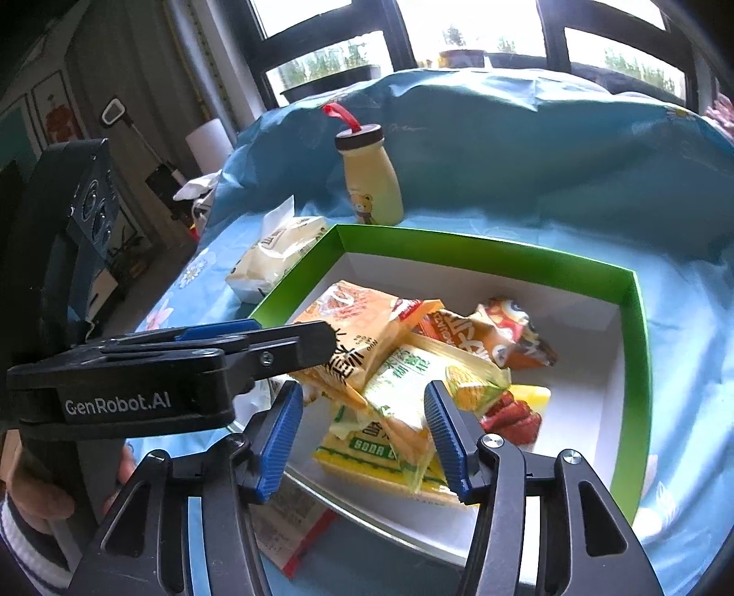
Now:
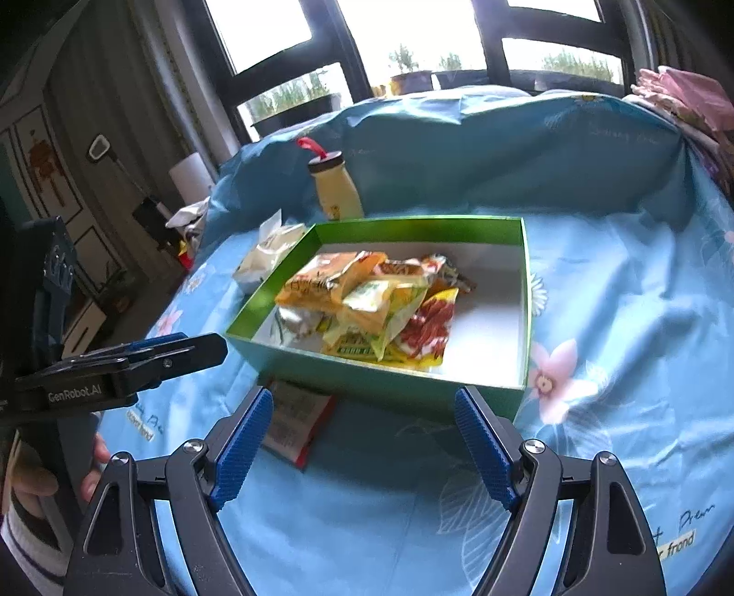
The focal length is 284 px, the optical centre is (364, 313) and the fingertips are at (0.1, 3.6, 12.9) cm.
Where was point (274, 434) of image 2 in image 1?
[257, 531]
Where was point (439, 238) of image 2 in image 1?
[511, 273]
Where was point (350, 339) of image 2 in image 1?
[370, 430]
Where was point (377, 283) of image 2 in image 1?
[425, 358]
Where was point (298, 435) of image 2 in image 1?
[287, 541]
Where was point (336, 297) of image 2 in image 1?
[357, 388]
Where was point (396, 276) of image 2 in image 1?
[457, 350]
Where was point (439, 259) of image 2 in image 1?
[518, 316]
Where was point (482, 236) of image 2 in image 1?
[574, 282]
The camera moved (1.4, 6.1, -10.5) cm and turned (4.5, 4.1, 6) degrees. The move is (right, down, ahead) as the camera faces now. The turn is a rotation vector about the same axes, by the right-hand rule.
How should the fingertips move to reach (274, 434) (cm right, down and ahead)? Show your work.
Match in image 1: (257, 531)
Lens distortion: too large to triangulate
Estimated depth: about 23.4 cm
Right of the camera: about -8.2 cm
Down from the camera: about 11.1 cm
Offset = (right, down, depth) - fingertips = (-8.2, 11.1, 23.4) - (0.1, 3.6, 12.9) = (-8.3, 7.5, 10.5) cm
Between the fingers? no
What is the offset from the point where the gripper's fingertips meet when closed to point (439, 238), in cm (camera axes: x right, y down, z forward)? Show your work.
Match in image 1: (511, 273)
Lens distortion: too large to triangulate
Estimated depth: about 31.5 cm
Right of the camera: about 8.7 cm
Down from the camera: about -8.8 cm
Offset = (right, down, depth) - fingertips = (8.7, -8.8, 31.5) - (0.1, 3.6, 12.9) = (8.6, -12.4, 18.6) cm
Between the fingers? no
